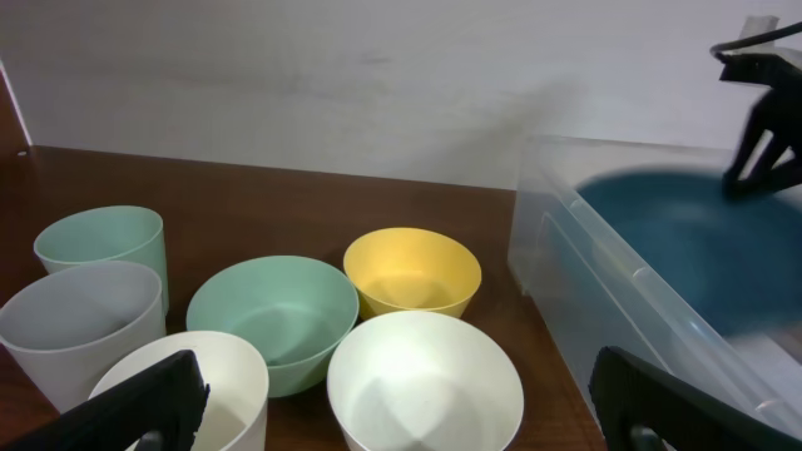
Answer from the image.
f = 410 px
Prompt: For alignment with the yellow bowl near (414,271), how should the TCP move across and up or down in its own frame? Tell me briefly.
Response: Move 1.2 centimeters to the right and 14.8 centimeters down.

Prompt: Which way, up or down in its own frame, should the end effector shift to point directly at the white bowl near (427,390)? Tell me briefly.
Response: Move the gripper down.

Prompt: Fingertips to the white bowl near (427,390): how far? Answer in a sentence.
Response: Measured at the fingertips, my distance to the white bowl near (427,390) is 21.1 centimeters.

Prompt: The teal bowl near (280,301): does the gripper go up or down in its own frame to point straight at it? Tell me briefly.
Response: Go down.

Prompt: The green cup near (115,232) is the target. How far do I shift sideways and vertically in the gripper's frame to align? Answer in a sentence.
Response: It's 22.1 centimeters to the left and 6.9 centimeters down in the gripper's frame.

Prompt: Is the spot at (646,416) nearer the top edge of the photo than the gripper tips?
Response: No.

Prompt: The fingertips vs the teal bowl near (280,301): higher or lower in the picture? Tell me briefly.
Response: The fingertips are lower in the picture.

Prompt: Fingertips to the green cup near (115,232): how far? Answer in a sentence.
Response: Measured at the fingertips, my distance to the green cup near (115,232) is 31.0 centimeters.

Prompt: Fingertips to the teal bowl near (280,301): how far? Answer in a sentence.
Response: Measured at the fingertips, my distance to the teal bowl near (280,301) is 27.5 centimeters.

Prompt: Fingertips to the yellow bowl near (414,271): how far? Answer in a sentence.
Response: Measured at the fingertips, my distance to the yellow bowl near (414,271) is 31.5 centimeters.

